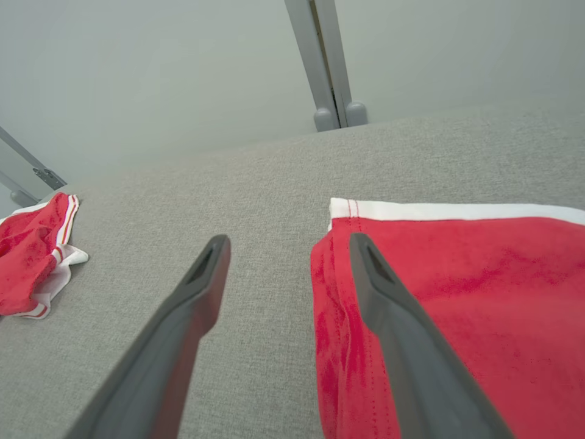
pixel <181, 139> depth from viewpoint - 0.77 meters.
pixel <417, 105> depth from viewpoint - 0.60 meters.
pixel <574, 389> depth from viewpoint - 0.12 meters.
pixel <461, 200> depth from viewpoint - 0.24 meters.
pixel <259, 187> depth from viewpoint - 0.32 meters.
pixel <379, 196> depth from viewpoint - 0.26 meters.
